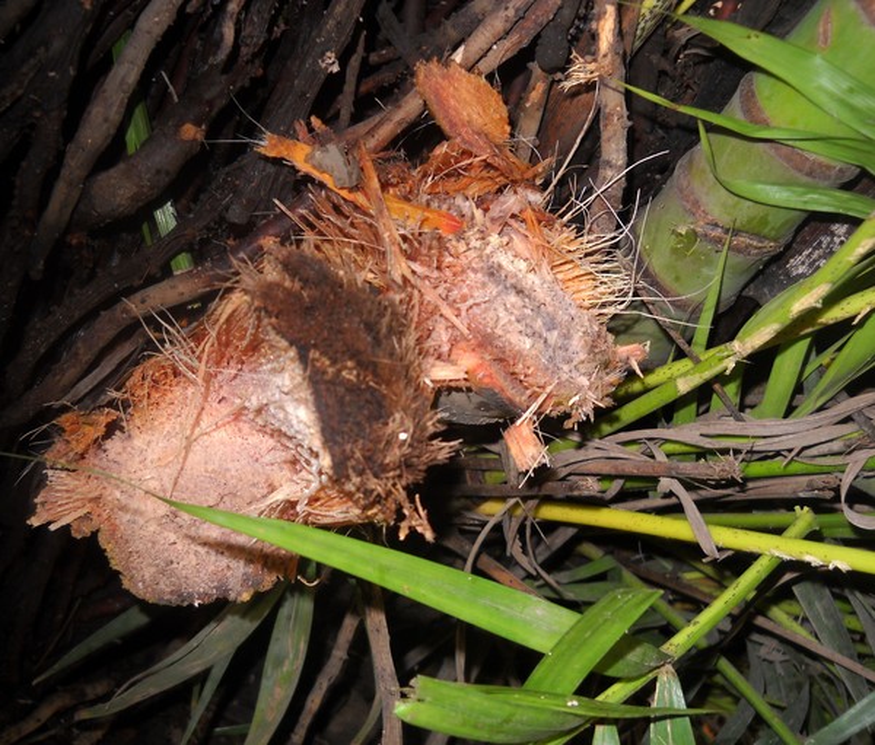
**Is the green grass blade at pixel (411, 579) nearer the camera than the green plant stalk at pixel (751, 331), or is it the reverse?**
The green grass blade

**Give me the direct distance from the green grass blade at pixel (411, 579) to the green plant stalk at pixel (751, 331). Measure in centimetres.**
Approx. 20.6cm

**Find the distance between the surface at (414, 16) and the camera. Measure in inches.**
Approx. 19.9in

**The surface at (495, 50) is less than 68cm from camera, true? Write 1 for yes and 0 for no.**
1

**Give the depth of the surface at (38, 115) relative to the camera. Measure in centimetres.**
Approx. 45.3cm

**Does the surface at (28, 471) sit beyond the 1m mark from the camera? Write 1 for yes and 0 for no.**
0

